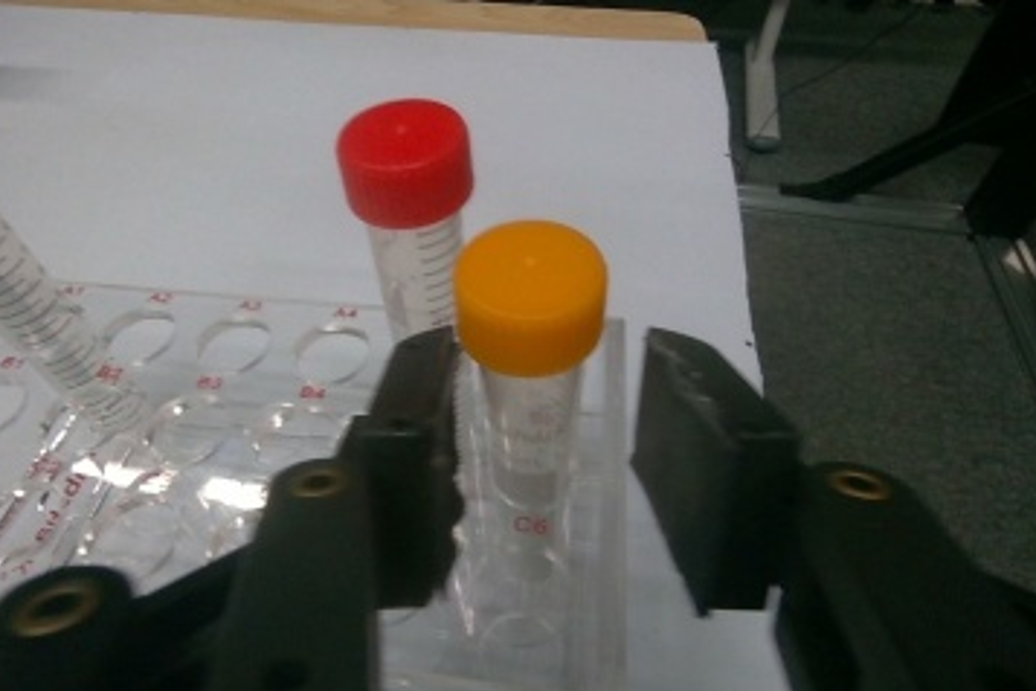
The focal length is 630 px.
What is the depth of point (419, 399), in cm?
7.8
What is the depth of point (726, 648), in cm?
16.8
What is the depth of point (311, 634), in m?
0.049
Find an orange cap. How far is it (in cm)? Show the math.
Position in the image: (532, 268)
Edges: (457, 299), (605, 299)
Size in the image = 605 - 457 = 148 px
Real size ≈ 1.9 cm
Distance = focal length × real size / size in the image = 630 × 1.9 / 148 = 8.1 cm
